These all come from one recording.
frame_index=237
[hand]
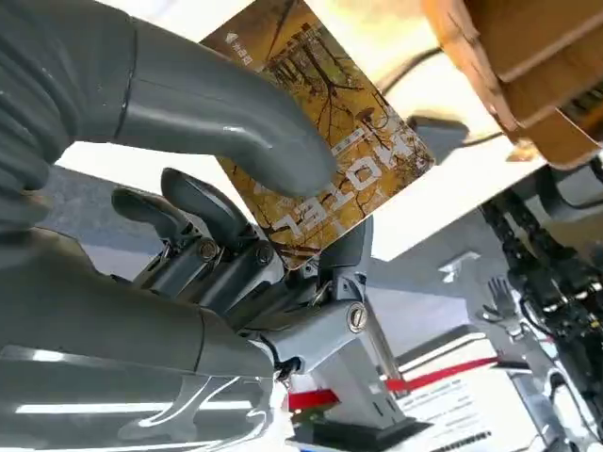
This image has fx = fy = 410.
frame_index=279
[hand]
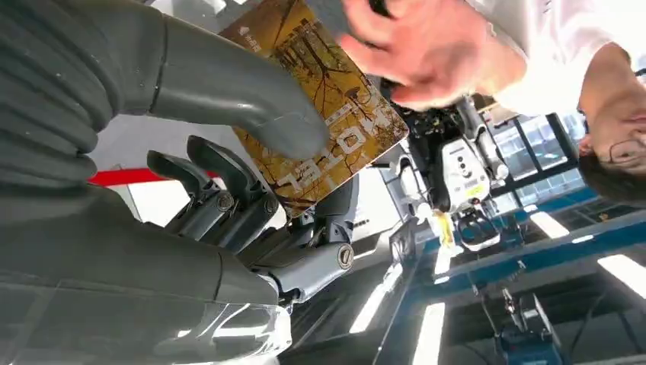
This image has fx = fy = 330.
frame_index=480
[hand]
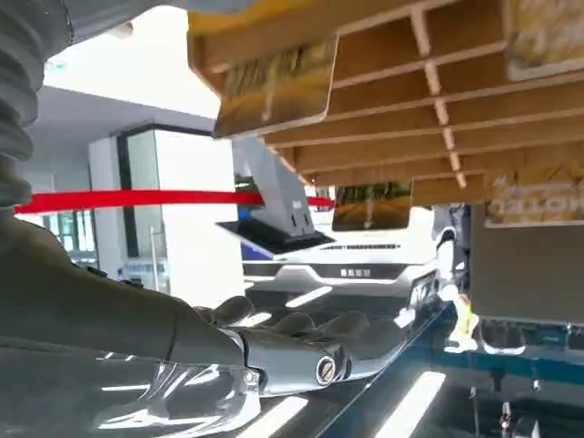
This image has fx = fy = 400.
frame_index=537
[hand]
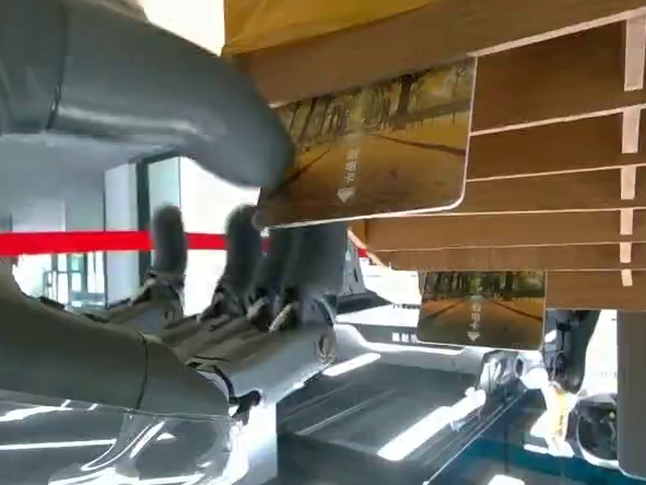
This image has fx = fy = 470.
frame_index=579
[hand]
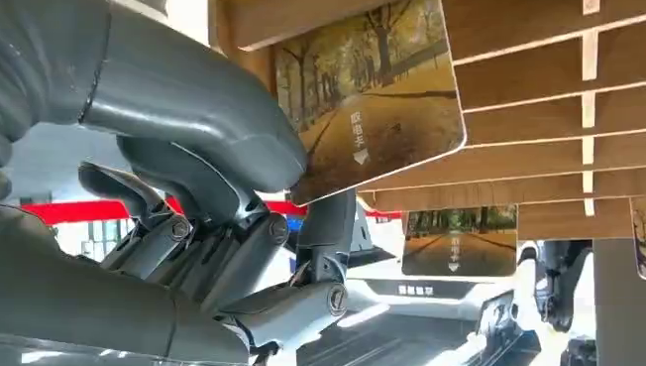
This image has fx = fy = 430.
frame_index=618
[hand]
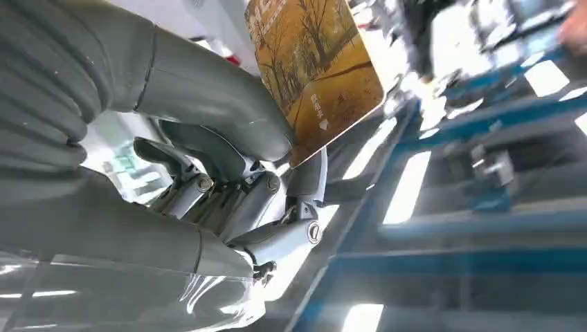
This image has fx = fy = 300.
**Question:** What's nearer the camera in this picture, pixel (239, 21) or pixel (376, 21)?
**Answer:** pixel (239, 21)

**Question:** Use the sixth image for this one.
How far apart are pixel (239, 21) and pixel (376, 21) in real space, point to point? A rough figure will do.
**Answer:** 35in

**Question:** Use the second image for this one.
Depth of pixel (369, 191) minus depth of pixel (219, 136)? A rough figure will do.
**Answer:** 253in

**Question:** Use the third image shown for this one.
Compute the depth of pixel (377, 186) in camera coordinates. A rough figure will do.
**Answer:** 11in

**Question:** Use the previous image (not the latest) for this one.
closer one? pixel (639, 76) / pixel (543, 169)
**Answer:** pixel (639, 76)

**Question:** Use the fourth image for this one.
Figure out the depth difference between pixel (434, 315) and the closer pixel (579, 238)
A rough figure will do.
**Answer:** 2in

